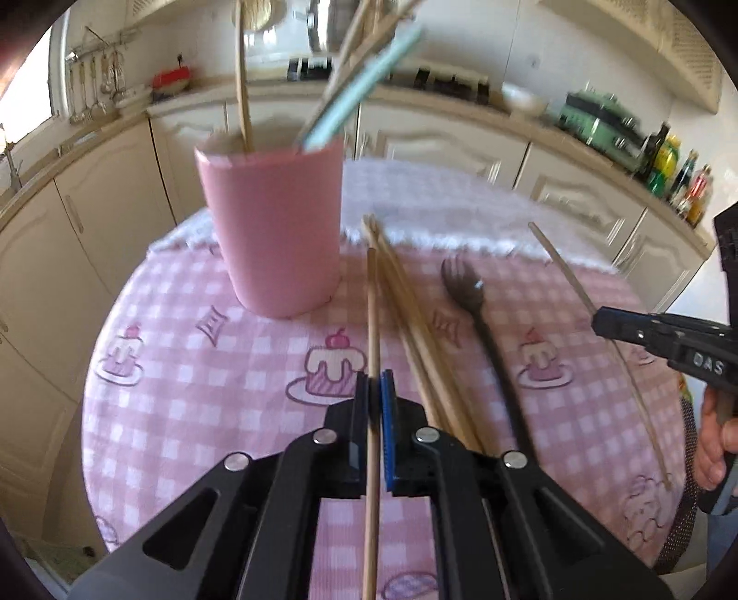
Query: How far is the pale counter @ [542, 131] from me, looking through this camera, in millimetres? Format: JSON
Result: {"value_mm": 469}
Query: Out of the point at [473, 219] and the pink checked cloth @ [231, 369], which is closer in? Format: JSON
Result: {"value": "pink checked cloth @ [231, 369]"}
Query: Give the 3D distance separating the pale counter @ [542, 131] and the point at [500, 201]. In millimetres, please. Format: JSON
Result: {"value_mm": 376}
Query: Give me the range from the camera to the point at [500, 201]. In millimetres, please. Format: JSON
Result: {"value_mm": 326}
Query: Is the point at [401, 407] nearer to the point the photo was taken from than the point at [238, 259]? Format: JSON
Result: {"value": true}
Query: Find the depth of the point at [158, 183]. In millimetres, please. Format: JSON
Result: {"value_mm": 814}
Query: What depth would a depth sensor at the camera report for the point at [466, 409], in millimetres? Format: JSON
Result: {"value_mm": 151}
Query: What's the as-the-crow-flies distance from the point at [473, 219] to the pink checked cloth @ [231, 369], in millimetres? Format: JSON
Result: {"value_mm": 270}
